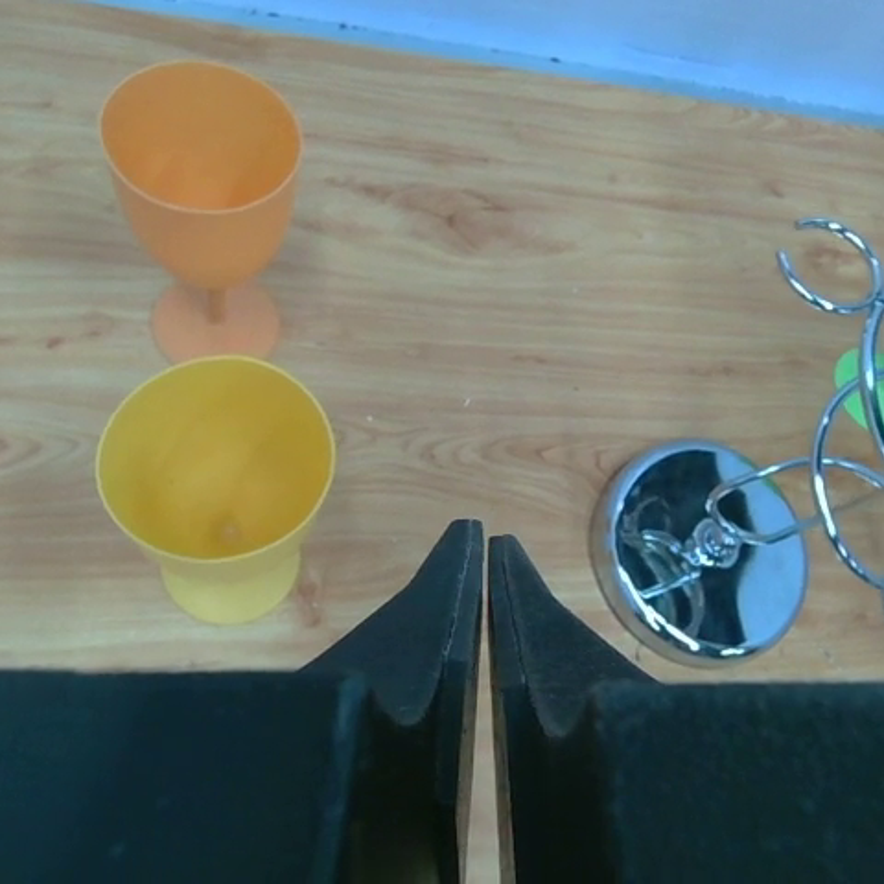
The remaining forward travel before the fingers are even with the orange cup @ (x=197, y=127) is 278 mm.
For alignment with the orange cup @ (x=197, y=127), the direction of travel is left.
